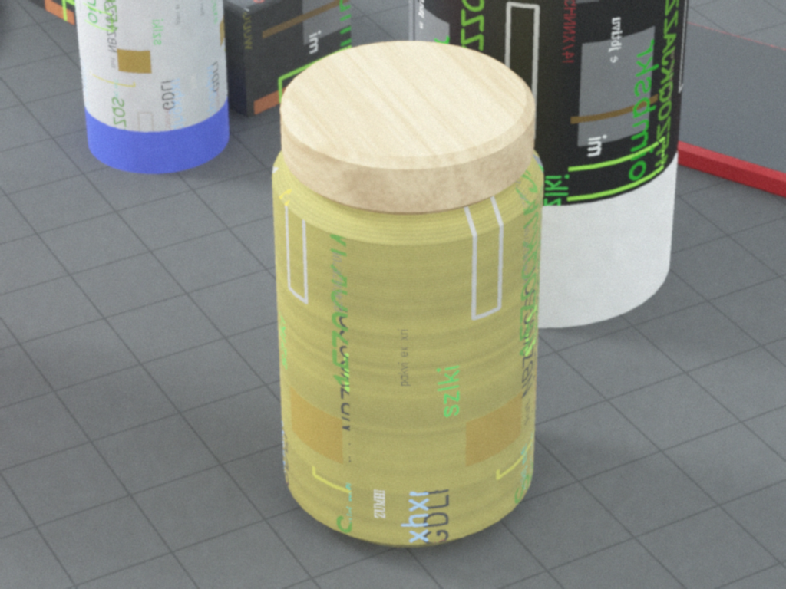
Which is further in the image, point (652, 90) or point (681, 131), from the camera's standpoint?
point (681, 131)

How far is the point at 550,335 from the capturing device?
0.640 m

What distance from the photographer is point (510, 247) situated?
521 mm

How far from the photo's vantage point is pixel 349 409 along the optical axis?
538 millimetres

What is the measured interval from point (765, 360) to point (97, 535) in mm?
190

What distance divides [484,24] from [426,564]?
0.463 feet

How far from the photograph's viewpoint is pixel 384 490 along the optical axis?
1.798ft

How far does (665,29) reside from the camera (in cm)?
60.6

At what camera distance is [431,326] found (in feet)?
1.710

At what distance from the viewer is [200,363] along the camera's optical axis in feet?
2.065

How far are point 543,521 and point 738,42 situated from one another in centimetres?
25.1

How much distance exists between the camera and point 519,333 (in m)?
0.538

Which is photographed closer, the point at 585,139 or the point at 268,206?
the point at 585,139

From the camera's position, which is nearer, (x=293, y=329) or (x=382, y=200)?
(x=382, y=200)

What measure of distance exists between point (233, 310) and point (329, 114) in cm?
14.5

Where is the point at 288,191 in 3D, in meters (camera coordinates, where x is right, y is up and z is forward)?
(-0.024, 0.023, 0.524)

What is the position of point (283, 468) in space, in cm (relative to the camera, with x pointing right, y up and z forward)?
(-2.8, -4.5, 59.1)

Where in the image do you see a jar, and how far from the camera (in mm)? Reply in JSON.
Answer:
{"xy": [407, 291], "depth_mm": 515}
